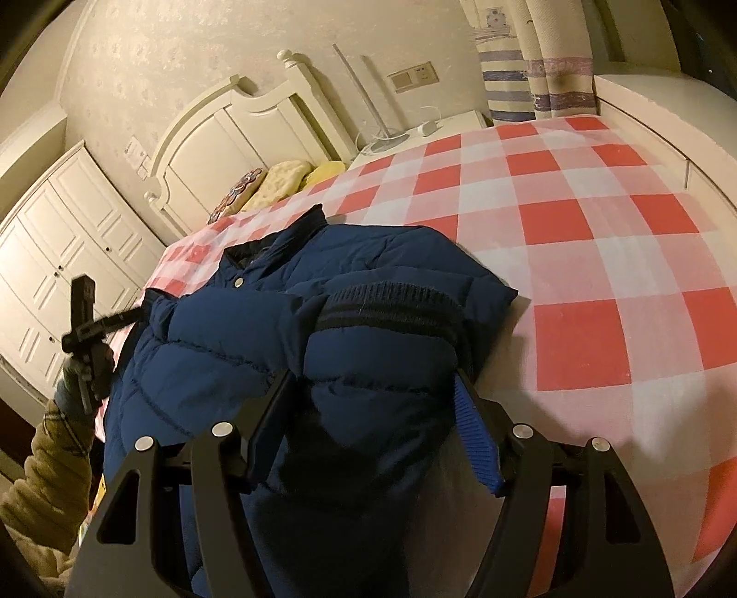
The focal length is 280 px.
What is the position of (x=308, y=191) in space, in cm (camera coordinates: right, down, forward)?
(-11.8, -21.8, 51.0)

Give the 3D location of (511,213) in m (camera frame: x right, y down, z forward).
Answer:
(0.124, -0.079, 0.218)

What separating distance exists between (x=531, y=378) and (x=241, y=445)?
14.1 cm

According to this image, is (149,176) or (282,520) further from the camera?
(149,176)

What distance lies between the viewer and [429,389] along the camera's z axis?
10.8 centimetres

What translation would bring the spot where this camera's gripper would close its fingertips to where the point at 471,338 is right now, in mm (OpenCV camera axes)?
(54, -17, 16)

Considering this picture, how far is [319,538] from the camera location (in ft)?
0.246

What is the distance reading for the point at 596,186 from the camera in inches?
7.24

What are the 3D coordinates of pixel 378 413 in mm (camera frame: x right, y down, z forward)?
(3, 42, 102)

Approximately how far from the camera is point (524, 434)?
6.8 cm

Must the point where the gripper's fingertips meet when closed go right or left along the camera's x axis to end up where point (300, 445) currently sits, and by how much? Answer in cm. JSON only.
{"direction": "left", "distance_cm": 2.8}

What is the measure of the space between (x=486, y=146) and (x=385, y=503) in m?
0.394

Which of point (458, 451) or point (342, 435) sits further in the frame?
point (458, 451)

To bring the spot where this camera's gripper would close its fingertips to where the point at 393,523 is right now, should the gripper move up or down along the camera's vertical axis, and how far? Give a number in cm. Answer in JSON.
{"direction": "down", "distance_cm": 4.7}

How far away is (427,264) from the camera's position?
200 millimetres

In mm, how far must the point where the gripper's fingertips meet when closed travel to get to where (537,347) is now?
96

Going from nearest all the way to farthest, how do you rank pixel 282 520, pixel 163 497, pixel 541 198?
1. pixel 163 497
2. pixel 282 520
3. pixel 541 198

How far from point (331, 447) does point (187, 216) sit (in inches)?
81.91

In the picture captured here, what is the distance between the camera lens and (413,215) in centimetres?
28.3

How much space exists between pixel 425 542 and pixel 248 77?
147.6 cm

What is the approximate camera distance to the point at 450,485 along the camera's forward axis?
0.386 ft

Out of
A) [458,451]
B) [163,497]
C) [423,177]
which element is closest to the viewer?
[163,497]

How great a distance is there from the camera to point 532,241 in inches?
7.42

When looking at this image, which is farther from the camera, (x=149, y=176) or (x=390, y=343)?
(x=149, y=176)

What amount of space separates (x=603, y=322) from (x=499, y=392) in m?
0.078

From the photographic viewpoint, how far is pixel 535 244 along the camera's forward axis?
0.185 metres

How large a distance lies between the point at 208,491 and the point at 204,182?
177.3 centimetres
